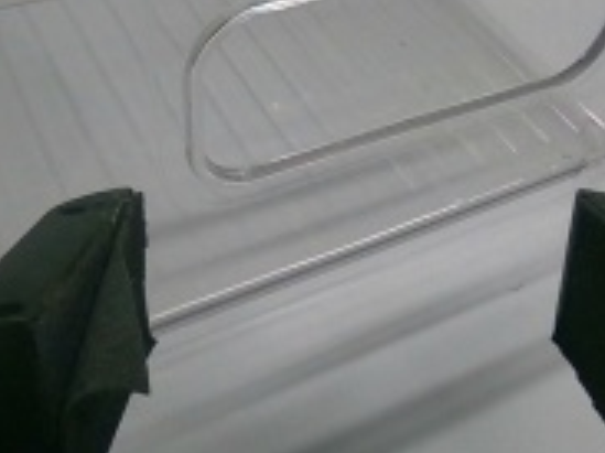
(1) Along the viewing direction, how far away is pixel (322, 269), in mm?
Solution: About 154 millimetres.
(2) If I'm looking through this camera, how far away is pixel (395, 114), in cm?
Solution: About 18.8 centimetres.
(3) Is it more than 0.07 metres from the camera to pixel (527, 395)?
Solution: Yes.
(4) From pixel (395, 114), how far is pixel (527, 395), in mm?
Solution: About 81 millimetres.
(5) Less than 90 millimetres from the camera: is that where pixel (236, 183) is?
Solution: No.
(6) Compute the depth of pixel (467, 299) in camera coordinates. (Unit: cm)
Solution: About 15.4 centimetres.
